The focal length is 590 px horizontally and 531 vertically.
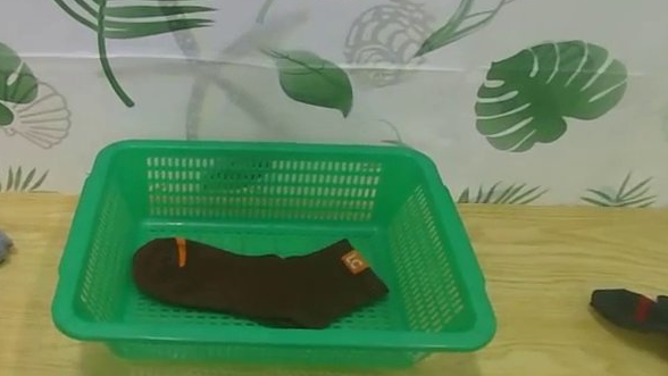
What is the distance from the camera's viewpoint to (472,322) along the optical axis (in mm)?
480

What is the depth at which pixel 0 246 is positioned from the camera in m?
0.563

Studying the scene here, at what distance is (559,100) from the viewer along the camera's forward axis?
2.161ft

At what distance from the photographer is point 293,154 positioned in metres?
0.626

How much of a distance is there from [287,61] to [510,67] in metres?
0.219

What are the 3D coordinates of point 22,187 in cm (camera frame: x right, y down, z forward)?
(-37.3, -0.2, 65.4)

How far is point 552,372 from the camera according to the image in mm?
581

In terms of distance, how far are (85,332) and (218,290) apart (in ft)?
0.565

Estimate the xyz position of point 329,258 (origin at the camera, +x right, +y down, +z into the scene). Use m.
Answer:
(-0.006, 0.083, 0.626)

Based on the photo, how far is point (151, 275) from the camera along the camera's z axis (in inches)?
22.68

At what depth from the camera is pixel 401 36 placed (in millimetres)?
574

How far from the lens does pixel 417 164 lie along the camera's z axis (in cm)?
62.8

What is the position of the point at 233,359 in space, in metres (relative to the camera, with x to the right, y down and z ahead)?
(-0.094, 0.179, 0.538)

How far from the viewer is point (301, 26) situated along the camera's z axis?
0.545 meters
